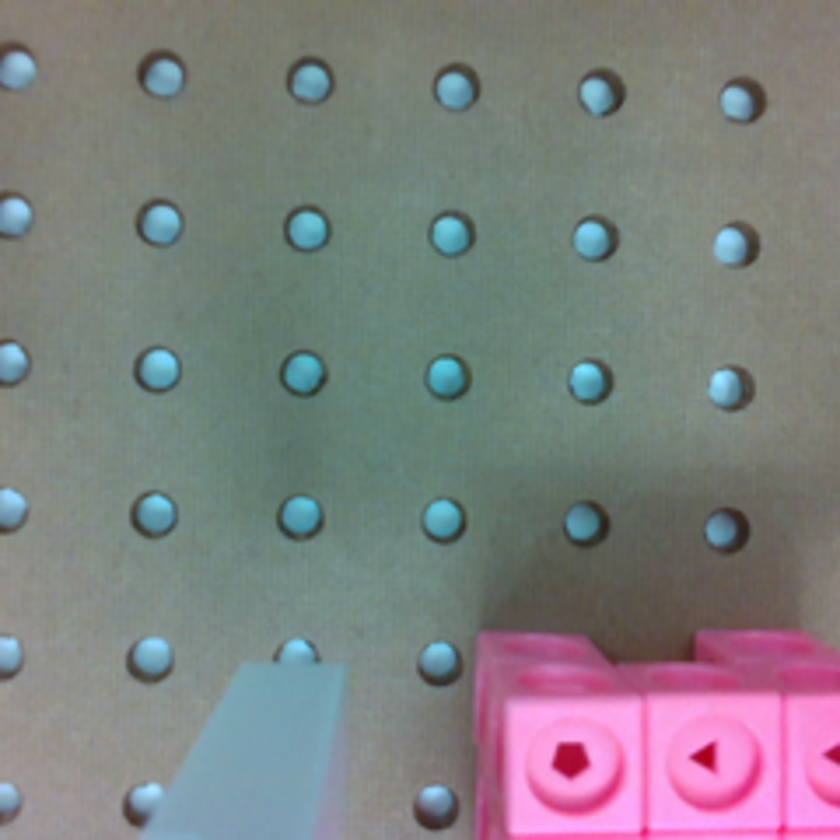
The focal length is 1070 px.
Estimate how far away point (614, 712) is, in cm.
15.2
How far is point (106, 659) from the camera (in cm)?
18.7
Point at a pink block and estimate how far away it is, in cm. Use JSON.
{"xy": [712, 715], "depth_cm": 15.4}
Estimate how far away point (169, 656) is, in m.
0.19
